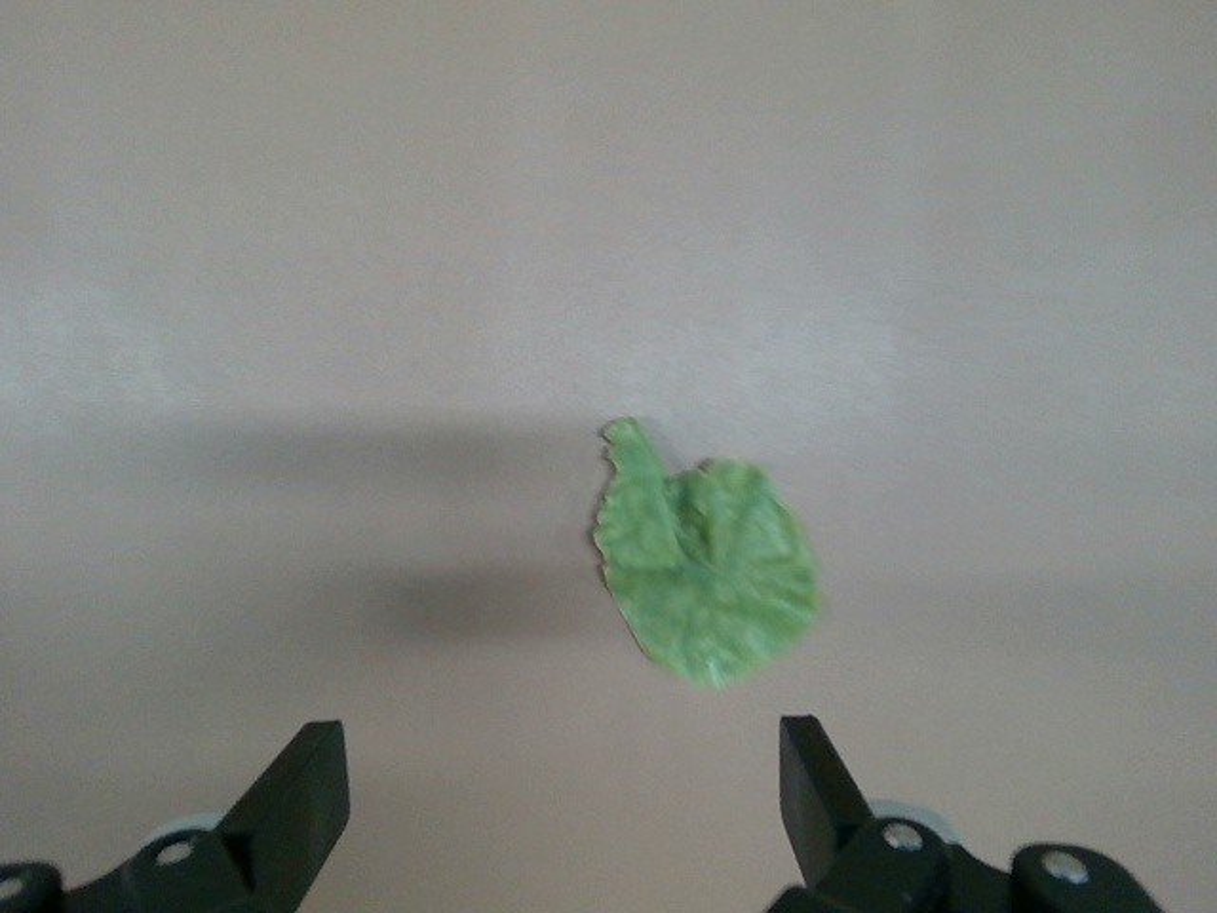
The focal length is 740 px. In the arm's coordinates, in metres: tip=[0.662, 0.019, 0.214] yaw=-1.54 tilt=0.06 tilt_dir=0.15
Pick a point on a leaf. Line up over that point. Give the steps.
Leaf: pixel (708, 560)
Where the gripper would land: (590, 556)
Gap right in the image ~ 0.059 m
Gap up in the image ~ -0.003 m
Image right, in the arm's axes = (cos(yaw), sin(yaw)) = (cos(-1.54), sin(-1.54)) = (0.031, -1.000)
Image up, in the arm's axes = (-sin(yaw), cos(yaw)) = (1.000, 0.031)
Move = gap right * image right + gap up * image up = 0.059 * (0.031, -1.000) + (-0.003) * (1.000, 0.031) = (-0.001, -0.059) m
Goal = tip + move = (0.662, 0.019) + (-0.001, -0.059) = (0.661, -0.040) m
Distance to move = sqrt((-0.001)**2 + (-0.059)**2) = 0.059 m
Lined up before the move (within 0.02 m)? 0.059 >= 0.02, so no
